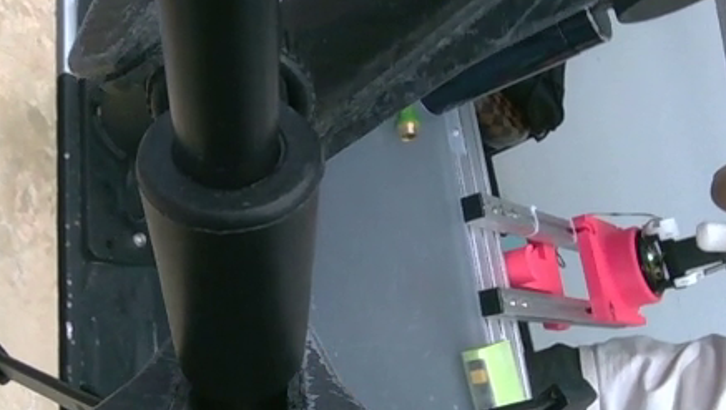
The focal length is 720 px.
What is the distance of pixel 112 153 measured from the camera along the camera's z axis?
1.510 ft

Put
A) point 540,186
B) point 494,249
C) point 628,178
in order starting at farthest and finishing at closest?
point 540,186 → point 628,178 → point 494,249

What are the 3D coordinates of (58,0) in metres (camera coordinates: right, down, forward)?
(-0.214, -0.144, 0.484)

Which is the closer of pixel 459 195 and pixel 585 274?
pixel 459 195

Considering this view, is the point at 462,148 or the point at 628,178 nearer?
the point at 462,148

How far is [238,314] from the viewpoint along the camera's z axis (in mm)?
78

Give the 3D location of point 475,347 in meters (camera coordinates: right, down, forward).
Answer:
(0.119, 0.154, 0.781)

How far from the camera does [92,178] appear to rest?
0.45m

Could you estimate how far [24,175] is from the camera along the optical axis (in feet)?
1.39

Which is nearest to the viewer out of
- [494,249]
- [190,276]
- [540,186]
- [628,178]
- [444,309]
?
[190,276]

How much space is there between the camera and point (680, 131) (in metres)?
2.41

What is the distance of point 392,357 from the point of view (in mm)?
658

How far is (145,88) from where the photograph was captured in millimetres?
430

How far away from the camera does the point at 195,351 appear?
85 mm

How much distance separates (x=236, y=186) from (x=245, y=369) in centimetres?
3.1

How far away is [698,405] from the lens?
1.10m

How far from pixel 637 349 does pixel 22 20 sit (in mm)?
1012

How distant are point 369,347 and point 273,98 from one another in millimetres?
587

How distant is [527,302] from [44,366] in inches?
23.33

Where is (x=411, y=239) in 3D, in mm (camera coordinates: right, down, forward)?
(47, 36, 743)

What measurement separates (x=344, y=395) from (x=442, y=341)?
64.6cm

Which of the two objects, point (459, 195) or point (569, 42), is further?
point (459, 195)

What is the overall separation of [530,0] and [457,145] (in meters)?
0.80
